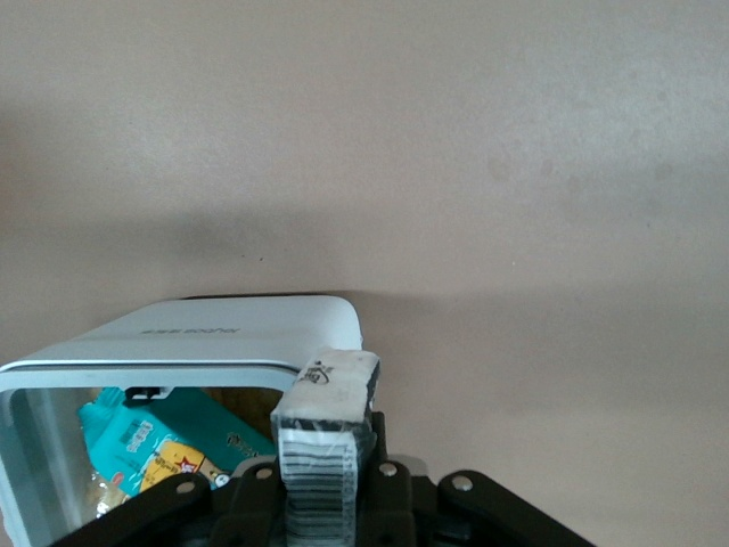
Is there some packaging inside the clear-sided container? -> Yes, there is.
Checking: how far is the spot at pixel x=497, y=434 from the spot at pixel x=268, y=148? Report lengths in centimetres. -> roughly 23.3 centimetres
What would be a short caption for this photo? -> Gripper holding a small wrapped block beside a storage container
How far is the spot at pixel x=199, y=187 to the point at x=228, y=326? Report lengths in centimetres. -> Approximately 10.8 centimetres.
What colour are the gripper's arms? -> The gripper's arms are black.
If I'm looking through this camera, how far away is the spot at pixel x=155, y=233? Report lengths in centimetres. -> About 28.4 centimetres from the camera.
